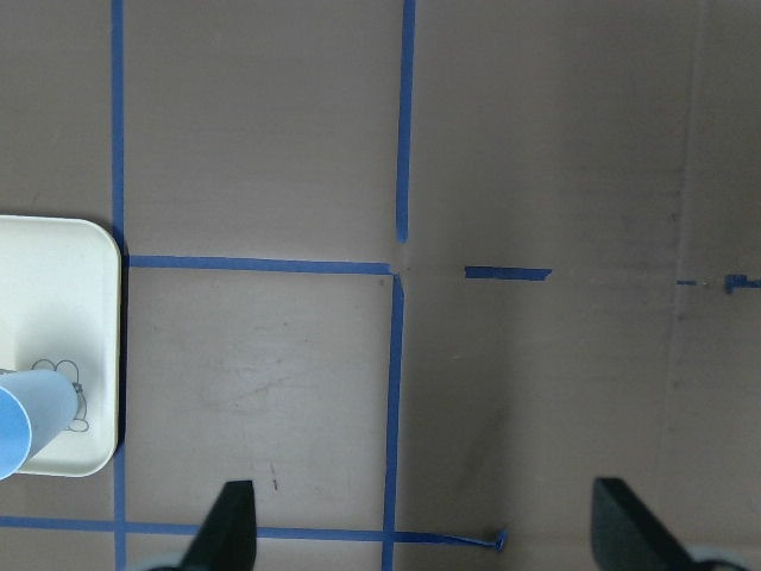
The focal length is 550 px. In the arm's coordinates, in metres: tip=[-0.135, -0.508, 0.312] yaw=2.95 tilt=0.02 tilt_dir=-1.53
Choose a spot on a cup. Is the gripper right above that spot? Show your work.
Cup: pixel (38, 399)
Going straight down, the gripper lands at: (399, 322)
Error right in the picture ~ -0.278 m
Error up in the picture ~ -0.047 m
Picture right, in the arm's axes = (cos(yaw), sin(yaw)) = (cos(2.95), sin(2.95)) = (-0.982, 0.190)
Picture up, in the arm's axes = (-sin(yaw), cos(yaw)) = (-0.190, -0.982)
Move = error right * picture right + error up * picture up = -0.278 * (-0.982, 0.190) + (-0.047) * (-0.190, -0.982) = (0.282, -0.007) m
Goal = tip + move = (-0.135, -0.508) + (0.282, -0.007) = (0.147, -0.515) m
Length of the move = sqrt(0.282**2 + (-0.007)**2) = 0.282 m
Lined up (within 0.02 m)? 0.282 >= 0.02, so no
